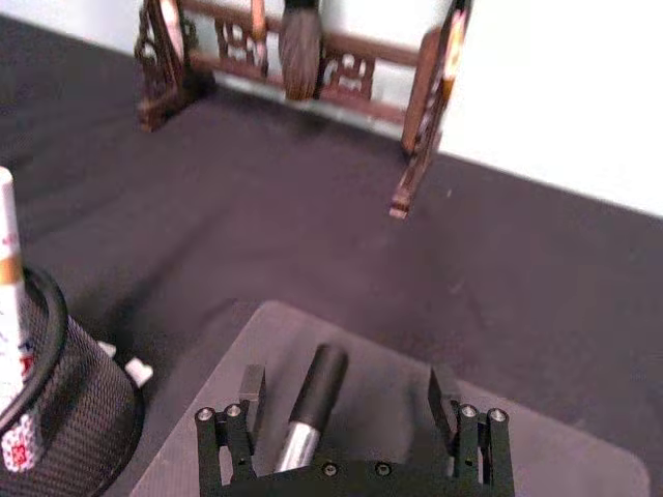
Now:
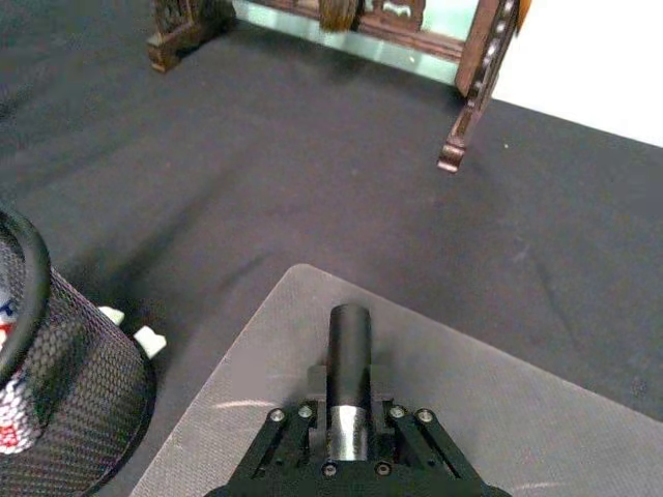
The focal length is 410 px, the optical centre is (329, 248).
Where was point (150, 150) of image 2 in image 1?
[138, 203]
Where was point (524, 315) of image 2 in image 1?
[459, 339]
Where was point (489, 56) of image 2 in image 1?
[423, 125]
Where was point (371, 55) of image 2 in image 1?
[333, 116]
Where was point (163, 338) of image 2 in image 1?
[150, 368]
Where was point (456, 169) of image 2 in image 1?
[405, 214]
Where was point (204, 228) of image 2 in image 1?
[186, 271]
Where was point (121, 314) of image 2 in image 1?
[114, 348]
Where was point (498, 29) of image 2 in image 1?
[429, 104]
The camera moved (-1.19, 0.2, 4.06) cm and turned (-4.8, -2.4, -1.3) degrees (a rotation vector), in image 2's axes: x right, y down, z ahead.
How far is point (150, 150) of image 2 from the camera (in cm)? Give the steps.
Same point in image 1: (138, 203)
Lens distortion: small
With the camera's turn undone = (138, 203) rotated by (4.8, 2.4, 1.3) degrees = (158, 165)
Shift in y = 165 - 150 = 15 px
Pixels from centre = 165 - 248 = -83 px
Depth = (focal length * move down - pixels from centre * move ahead) / shift = (410 * 0.2 - (-83) * 4.06) / 15 = (82 - (-336.98)) / 15 = 418.98 / 15 = 27.9 cm
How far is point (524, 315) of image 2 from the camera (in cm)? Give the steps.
Same point in image 1: (459, 339)
Lens distortion: small
With the camera's turn undone = (459, 339) rotated by (4.8, 2.4, 1.3) degrees = (474, 308)
Shift in x = 474 - 524 = -50 px
Pixels from centre = 474 - 329 = 145 px
Depth = (focal length * move right - pixels from centre * move ahead) / shift = (410 * (-1.19) - 145 * 4.06) / (-50) = (-487.9 - 588.7) / (-50) = -1076.6 / (-50) = 21.5 cm
